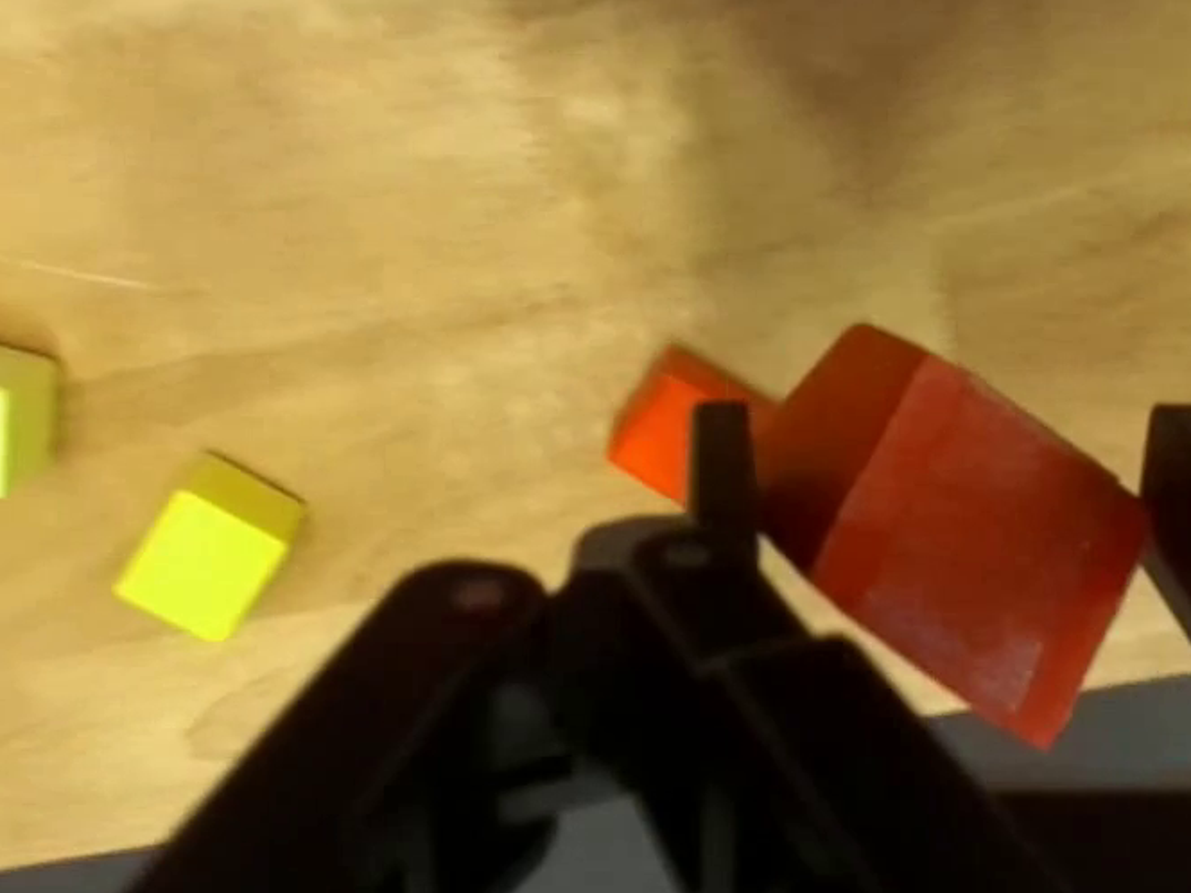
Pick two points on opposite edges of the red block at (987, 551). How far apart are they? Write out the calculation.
Actual span ≈ 4.6 cm
Endpoints: (785, 403), (1101, 635)
Span in pixels = sqrt((1101 - 785)^2 + (635 - 403)^2) = 392 px
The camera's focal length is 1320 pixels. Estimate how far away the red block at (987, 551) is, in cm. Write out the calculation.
Depth = focal length * actual span / span in pixels = 1320 * 4.6 / 392 = 15.5 cm
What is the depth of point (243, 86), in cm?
28.0
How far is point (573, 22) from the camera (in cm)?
27.5
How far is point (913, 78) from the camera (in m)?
0.282
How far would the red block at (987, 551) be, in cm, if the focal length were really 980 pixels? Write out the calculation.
Depth = focal length * actual span / span in pixels = 980 * 4.6 / 392 = 11.5 cm
